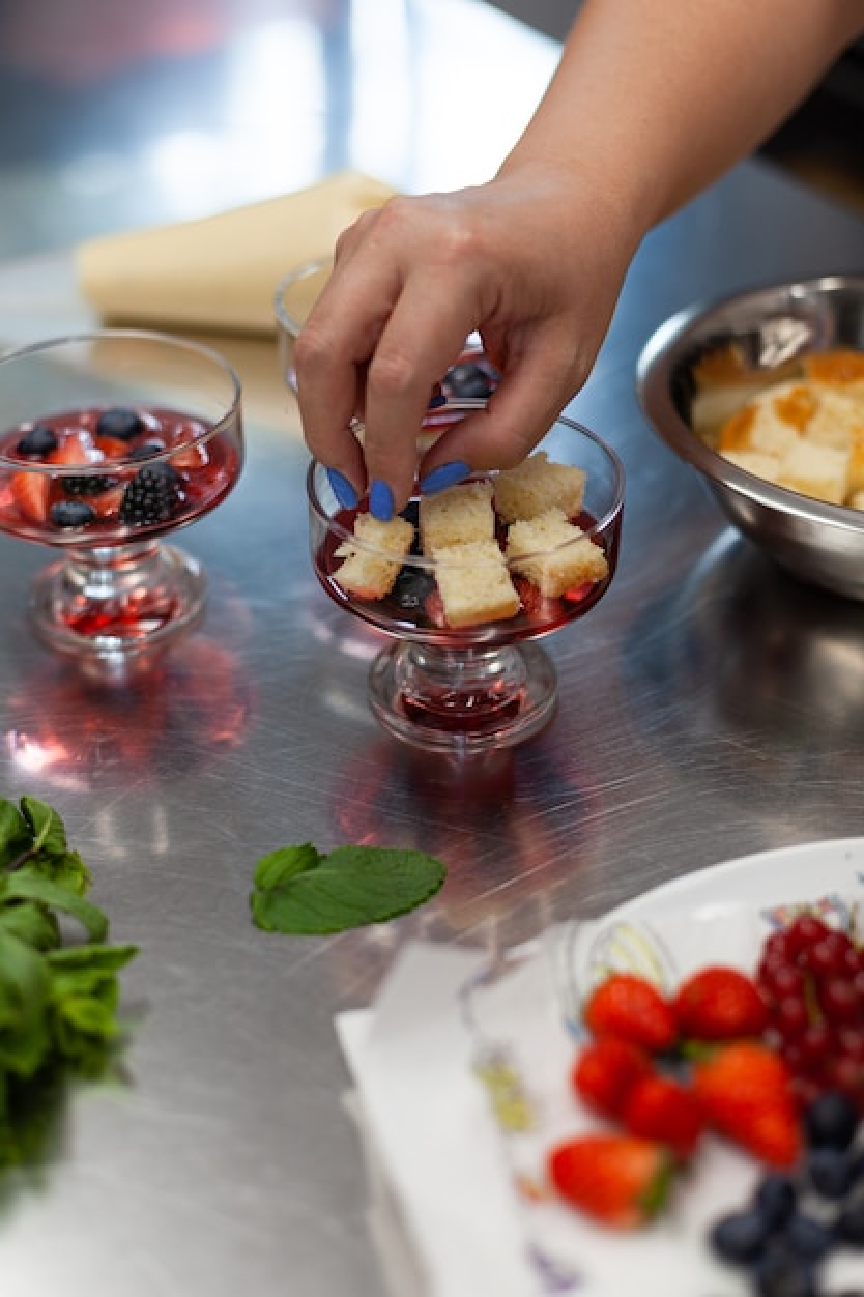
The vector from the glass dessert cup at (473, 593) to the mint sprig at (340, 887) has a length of 9.1cm.
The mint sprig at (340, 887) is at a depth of 73.7cm.
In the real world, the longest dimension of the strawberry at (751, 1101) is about 3.5cm.
